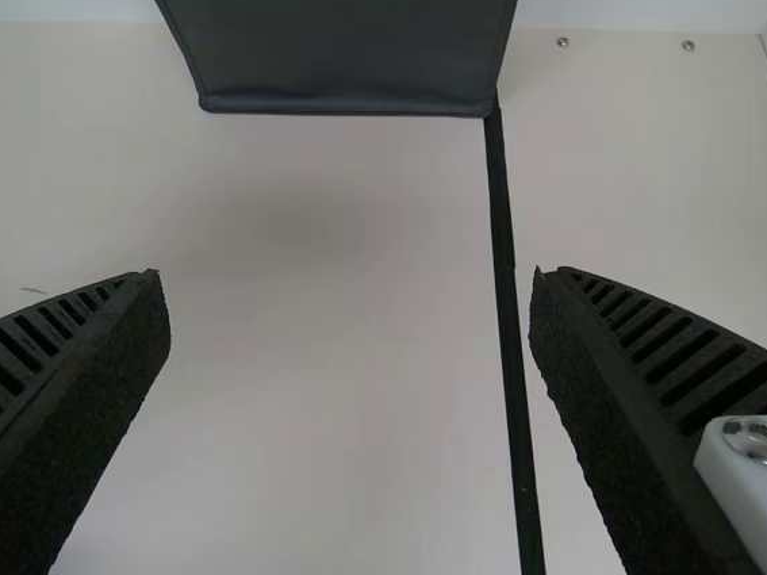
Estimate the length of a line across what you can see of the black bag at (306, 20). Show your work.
Physical size ≈ 28.6 cm
Edges: (167, 20), (510, 20)
Size in pixels = 510 - 167 = 343 px
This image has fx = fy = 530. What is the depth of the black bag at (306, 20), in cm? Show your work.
Distance = focal length × physical size / size in pixels = 530 × 28.6 / 343 = 44.2 cm
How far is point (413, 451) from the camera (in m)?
0.40
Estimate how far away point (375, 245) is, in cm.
47.6
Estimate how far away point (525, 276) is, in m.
0.46
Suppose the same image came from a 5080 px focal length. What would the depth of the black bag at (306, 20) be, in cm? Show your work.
Distance = focal length × physical size / size in pixels = 5080 × 28.6 / 343 = 423.6 cm
